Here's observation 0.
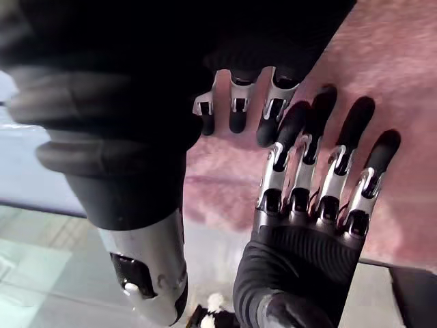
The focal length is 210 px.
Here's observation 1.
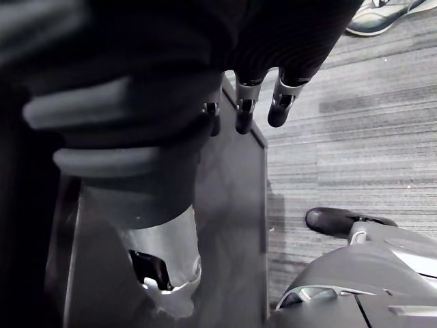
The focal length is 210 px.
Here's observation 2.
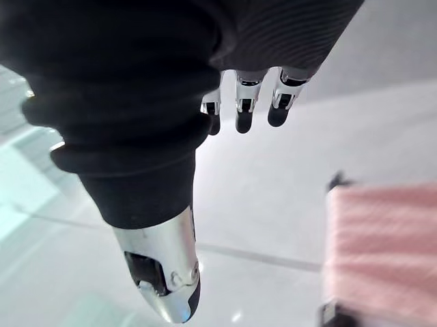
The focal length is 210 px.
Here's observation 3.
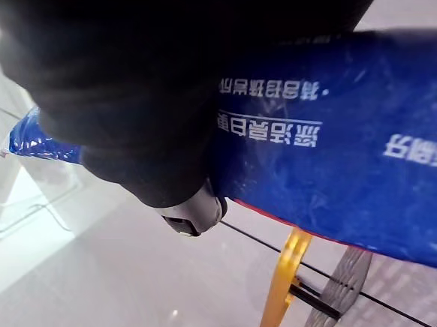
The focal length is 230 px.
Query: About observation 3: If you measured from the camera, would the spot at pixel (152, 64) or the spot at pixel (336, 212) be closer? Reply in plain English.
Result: The spot at pixel (152, 64) is the nearer one.
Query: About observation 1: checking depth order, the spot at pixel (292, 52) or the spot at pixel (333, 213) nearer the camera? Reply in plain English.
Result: The nearer one is the spot at pixel (292, 52).
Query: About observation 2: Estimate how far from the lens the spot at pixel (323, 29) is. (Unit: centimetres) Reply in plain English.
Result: About 6.3 cm.
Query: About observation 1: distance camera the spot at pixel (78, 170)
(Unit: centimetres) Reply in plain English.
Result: About 5.5 cm.
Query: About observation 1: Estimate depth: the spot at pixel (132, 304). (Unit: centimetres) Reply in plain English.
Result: It's roughly 11.8 cm from the lens.
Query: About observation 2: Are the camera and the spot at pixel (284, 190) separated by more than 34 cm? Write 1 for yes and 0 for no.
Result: 1
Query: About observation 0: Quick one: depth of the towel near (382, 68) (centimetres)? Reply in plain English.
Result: That's 13.2 cm.
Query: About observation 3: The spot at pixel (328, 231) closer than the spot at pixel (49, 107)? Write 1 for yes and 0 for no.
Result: 0
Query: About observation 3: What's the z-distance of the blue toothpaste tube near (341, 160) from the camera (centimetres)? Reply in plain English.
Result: I'd say 6.1 cm.
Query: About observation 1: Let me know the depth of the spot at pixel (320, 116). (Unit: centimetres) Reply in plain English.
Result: About 58.2 cm.
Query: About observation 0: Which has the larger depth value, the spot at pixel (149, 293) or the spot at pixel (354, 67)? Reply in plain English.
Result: It's the spot at pixel (354, 67).
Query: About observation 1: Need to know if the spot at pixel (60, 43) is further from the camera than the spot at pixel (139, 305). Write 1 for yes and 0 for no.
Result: 0
